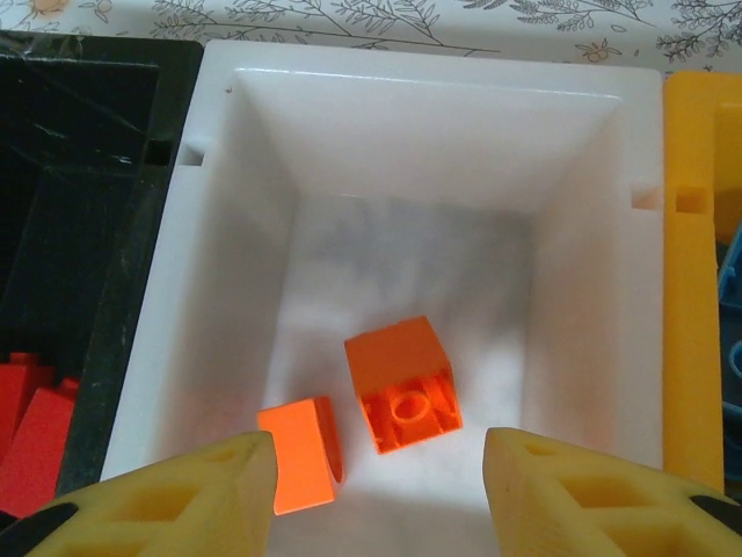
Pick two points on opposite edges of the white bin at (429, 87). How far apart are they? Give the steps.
Physical size ≈ 12.0 cm
Opposite edges: (145, 291), (662, 326)
Apparent size = √((662 - 145)² + (326 - 291)²) = 518 px
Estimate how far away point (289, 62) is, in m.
0.122
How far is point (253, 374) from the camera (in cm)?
16.7
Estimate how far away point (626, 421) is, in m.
0.096
